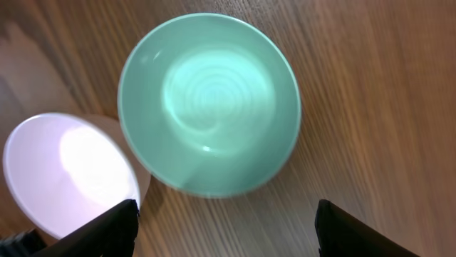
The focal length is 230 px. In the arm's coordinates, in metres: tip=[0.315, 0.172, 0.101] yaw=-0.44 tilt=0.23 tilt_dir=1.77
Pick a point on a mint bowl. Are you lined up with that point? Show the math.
Mint bowl: at (209, 103)
Going straight down, the gripper lands at: (245, 134)
Gap right in the image: about -0.032 m
Gap up in the image: about 0.025 m
Image right, in the arm's axes = (cos(yaw), sin(yaw)) = (cos(-0.44), sin(-0.44)) = (0.905, -0.426)
Image up, in the arm's axes = (-sin(yaw), cos(yaw)) = (0.426, 0.905)
Move = gap right * image right + gap up * image up = -0.032 * (0.905, -0.426) + 0.025 * (0.426, 0.905) = (-0.018, 0.036) m
Target = tip + move = (0.315, 0.172) + (-0.018, 0.036) = (0.297, 0.208) m
Distance to move = sqrt((-0.018)^2 + 0.036^2) = 0.040 m
Lined up (within 0.02 m)? 0.040 >= 0.02, so no
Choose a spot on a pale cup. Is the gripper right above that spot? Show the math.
Pale cup: at (68, 171)
Going straight down, the gripper lands at: (245, 134)
Gap right in the image: about -0.181 m
Gap up in the image: about -0.049 m
Image right, in the arm's axes = (cos(yaw), sin(yaw)) = (cos(-0.44), sin(-0.44)) = (0.905, -0.426)
Image up, in the arm's axes = (-sin(yaw), cos(yaw)) = (0.426, 0.905)
Move = gap right * image right + gap up * image up = -0.181 * (0.905, -0.426) + (-0.049) * (0.426, 0.905) = (-0.185, 0.033) m
Target = tip + move = (0.315, 0.172) + (-0.185, 0.033) = (0.130, 0.205) m
Distance to move = sqrt((-0.185)^2 + 0.033^2) = 0.188 m
Lined up (within 0.02 m)? 0.188 >= 0.02, so no
